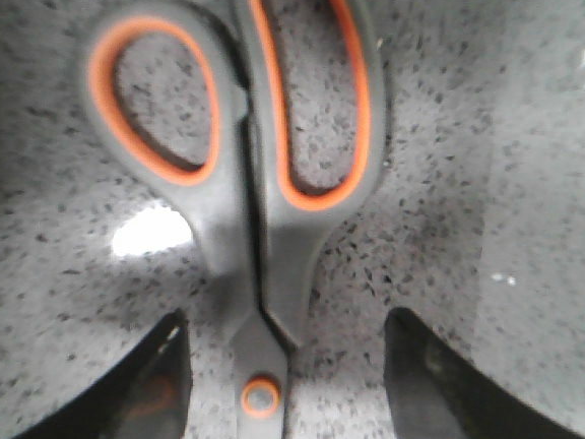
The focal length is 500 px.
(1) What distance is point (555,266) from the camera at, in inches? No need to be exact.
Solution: Point (555,266) sits about 6 in away.
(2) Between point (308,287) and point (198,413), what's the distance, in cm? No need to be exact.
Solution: 5 cm or so.
